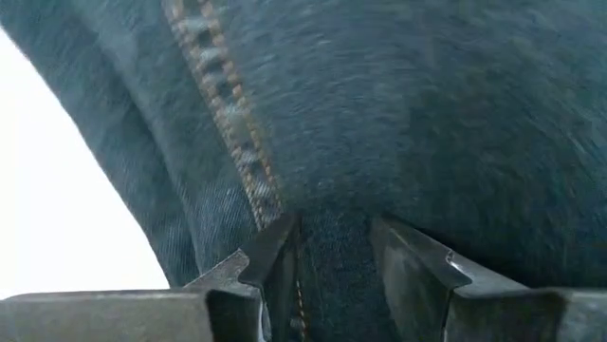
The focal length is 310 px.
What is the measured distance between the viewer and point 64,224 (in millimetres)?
173

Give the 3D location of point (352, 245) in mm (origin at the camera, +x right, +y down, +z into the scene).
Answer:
(16, 25, 104)

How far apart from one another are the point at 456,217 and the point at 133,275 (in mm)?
165

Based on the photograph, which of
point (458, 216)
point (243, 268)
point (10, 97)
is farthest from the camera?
point (10, 97)

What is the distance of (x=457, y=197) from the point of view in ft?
0.30

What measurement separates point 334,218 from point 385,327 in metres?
0.04

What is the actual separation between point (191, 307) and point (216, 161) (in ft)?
0.27

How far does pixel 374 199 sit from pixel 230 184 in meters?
0.05

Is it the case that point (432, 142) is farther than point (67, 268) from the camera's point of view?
No

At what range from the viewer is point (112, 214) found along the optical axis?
16.4cm

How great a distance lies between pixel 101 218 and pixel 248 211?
4.19 inches

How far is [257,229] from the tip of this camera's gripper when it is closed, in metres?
0.03

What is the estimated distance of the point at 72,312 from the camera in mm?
35

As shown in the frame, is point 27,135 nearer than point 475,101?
No

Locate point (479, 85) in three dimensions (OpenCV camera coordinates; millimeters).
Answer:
(49, -25, 86)

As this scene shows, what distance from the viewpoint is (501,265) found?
8.9 cm

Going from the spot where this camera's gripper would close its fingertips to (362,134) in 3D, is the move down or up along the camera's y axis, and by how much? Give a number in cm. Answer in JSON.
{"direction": "up", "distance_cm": 3.1}

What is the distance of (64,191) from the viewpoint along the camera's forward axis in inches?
6.62

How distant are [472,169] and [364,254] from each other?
0.04 meters

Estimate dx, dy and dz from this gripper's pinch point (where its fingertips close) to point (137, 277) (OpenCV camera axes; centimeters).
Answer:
(-10.2, 3.8, 5.7)

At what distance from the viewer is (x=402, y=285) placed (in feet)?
0.27

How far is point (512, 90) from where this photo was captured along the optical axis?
8.4cm

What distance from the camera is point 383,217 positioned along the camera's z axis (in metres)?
0.10

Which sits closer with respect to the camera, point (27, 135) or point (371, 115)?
point (371, 115)

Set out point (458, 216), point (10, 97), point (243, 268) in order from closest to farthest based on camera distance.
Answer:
point (243, 268), point (458, 216), point (10, 97)

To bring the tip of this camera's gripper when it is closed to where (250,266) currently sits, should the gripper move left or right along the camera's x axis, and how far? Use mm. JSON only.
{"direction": "left", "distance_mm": 22}

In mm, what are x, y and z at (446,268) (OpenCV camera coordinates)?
(30, 20, 65)
